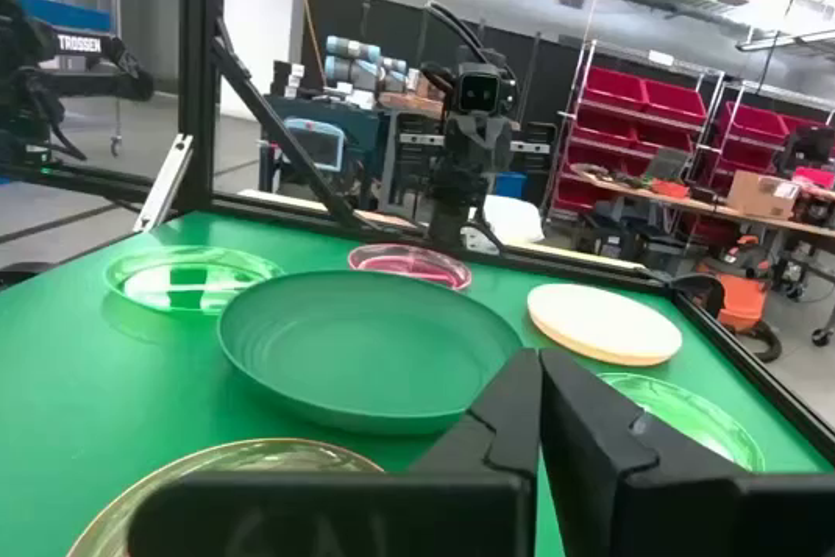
> Determine whether the dark-green plate seen at (378, 350) is positioned to the right of the gripper in the frame.
[1] Yes [2] No
[2] No
> Along the gripper's forward direction, how far do the fingertips have left to the dark-green plate seen at (378, 350)?
[1] 0.18 metres [2] 0.31 metres
[2] 0.31 metres
